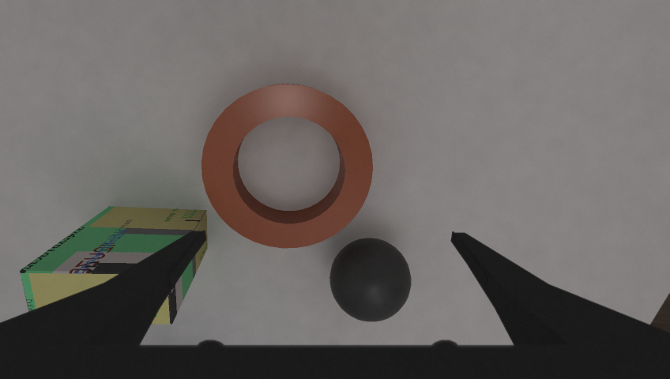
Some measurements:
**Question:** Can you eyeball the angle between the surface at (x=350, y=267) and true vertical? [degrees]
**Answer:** 26

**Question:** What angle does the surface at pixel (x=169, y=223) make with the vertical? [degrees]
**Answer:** 0

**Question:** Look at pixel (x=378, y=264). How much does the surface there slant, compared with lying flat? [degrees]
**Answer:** 51

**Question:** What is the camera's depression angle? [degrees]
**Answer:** 70

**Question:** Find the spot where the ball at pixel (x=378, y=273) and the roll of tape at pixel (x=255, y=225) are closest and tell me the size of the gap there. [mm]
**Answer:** 14

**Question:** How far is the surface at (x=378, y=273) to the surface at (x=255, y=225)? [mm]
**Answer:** 92

